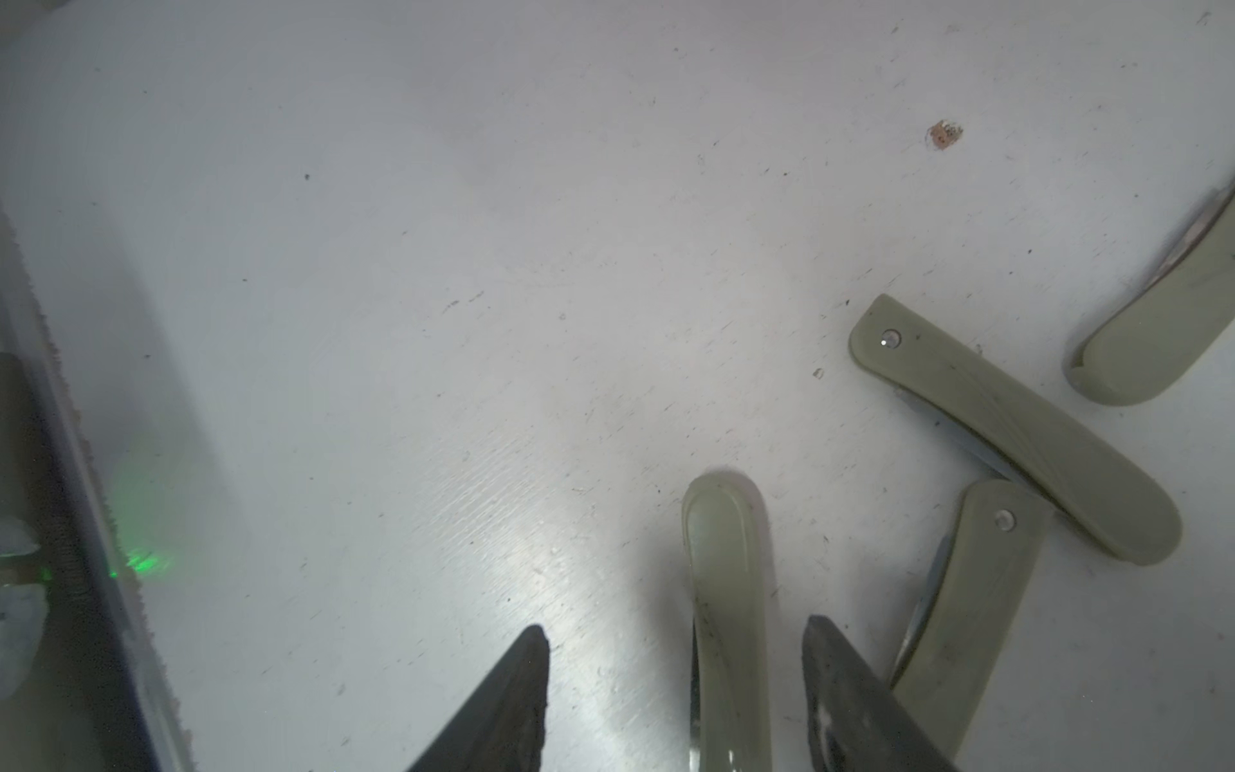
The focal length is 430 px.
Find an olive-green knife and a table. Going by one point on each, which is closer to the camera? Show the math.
Olive-green knife: pixel (725, 601), depth ≈ 12.6 cm
Table: pixel (400, 267), depth ≈ 17.0 cm
Depths: 12.6 < 17.0
Closer: olive-green knife
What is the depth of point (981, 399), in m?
0.128
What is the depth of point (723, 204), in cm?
16.0
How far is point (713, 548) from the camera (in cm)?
13.0
